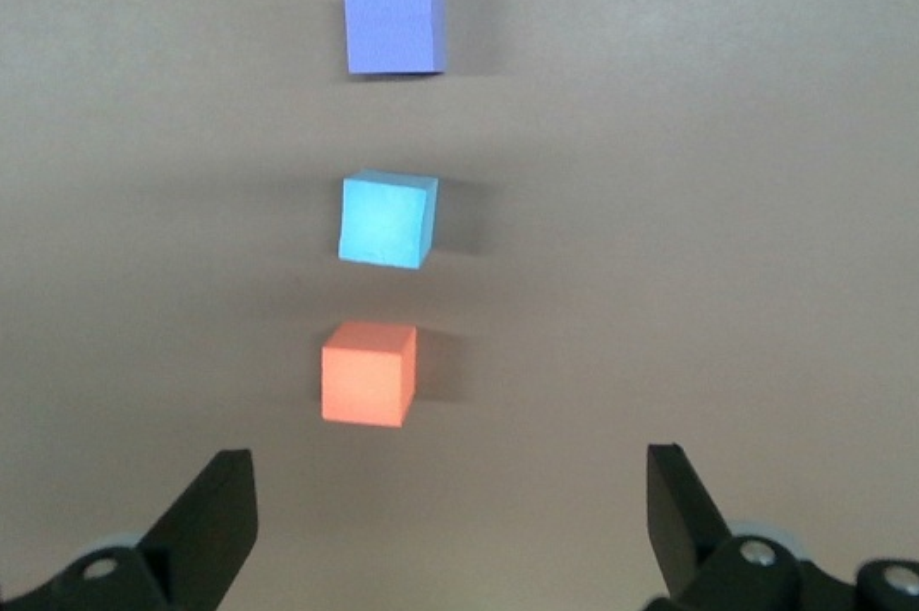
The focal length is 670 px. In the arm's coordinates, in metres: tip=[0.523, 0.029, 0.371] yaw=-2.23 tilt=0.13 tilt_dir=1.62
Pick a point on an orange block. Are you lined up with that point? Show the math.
Orange block: at (366, 354)
Where the gripper would land: (523, 196)
Error right in the image: about -0.116 m
Error up in the image: about -0.113 m
Image right, in the arm's axes = (cos(yaw), sin(yaw)) = (cos(-2.23), sin(-2.23)) = (-0.612, -0.790)
Image up, in the arm's axes = (-sin(yaw), cos(yaw)) = (0.790, -0.612)
Move = error right * image right + error up * image up = -0.116 * (-0.612, -0.790) + (-0.113) * (0.790, -0.612) = (-0.018, 0.161) m
Target = tip + move = (0.523, 0.029) + (-0.018, 0.161) = (0.505, 0.190) m
Length of the move = sqrt((-0.018)^2 + 0.161^2) = 0.162 m
Lined up (within 0.02 m)? 0.162 >= 0.02, so no
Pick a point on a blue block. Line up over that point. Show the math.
Blue block: at (394, 16)
Where the gripper would land: (523, 196)
Error right in the image: about -0.084 m
Error up in the image: about 0.135 m
Image right, in the arm's axes = (cos(yaw), sin(yaw)) = (cos(-2.23), sin(-2.23)) = (-0.612, -0.790)
Image up, in the arm's axes = (-sin(yaw), cos(yaw)) = (0.790, -0.612)
Move = error right * image right + error up * image up = -0.084 * (-0.612, -0.790) + 0.135 * (0.790, -0.612) = (0.158, -0.016) m
Target = tip + move = (0.523, 0.029) + (0.158, -0.016) = (0.681, 0.013) m
Length of the move = sqrt(0.158^2 + (-0.016)^2) = 0.159 m
Lined up before the move (within 0.02 m)? 0.159 >= 0.02, so no
